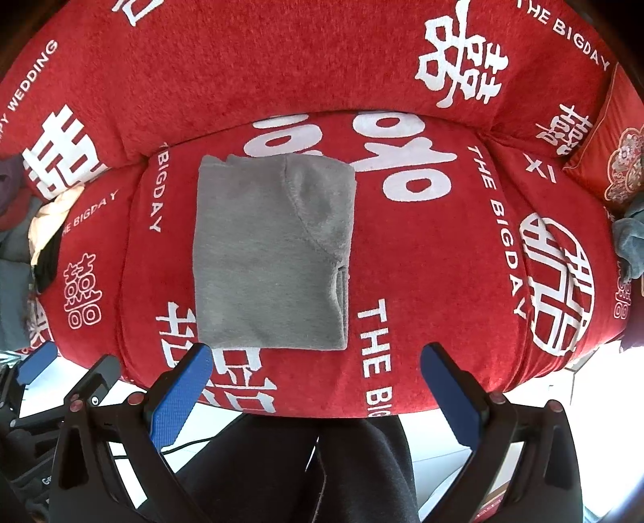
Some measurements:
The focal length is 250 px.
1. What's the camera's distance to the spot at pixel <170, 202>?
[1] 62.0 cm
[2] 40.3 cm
[2]
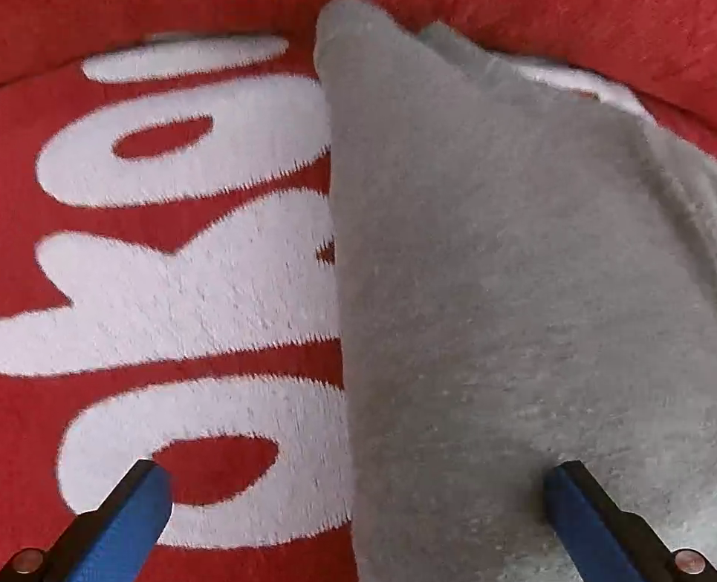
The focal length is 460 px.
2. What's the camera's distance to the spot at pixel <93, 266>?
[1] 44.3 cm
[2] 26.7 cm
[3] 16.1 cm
[3]
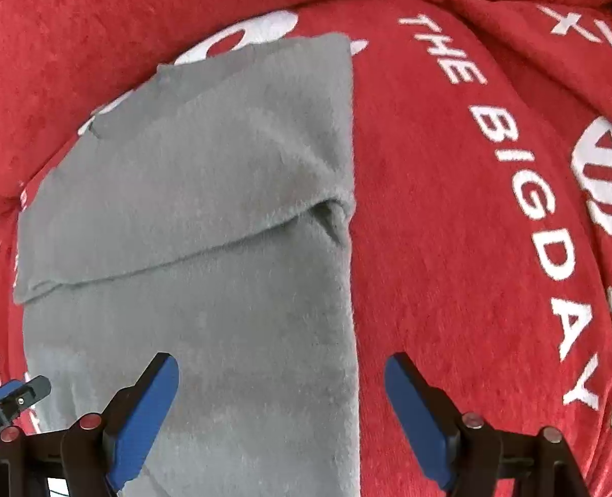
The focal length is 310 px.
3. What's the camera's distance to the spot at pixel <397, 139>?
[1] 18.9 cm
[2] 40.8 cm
[1]
